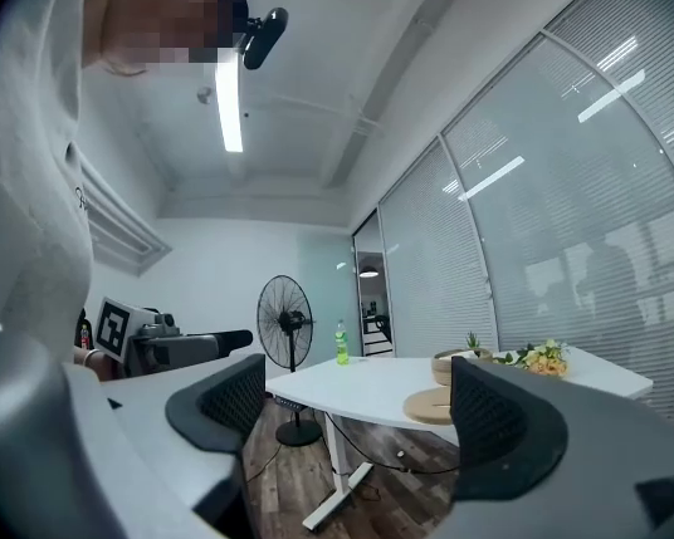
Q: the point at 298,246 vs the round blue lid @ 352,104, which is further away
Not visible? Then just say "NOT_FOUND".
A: NOT_FOUND
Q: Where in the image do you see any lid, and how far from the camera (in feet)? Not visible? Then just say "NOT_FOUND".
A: 429,407, 1.2 feet
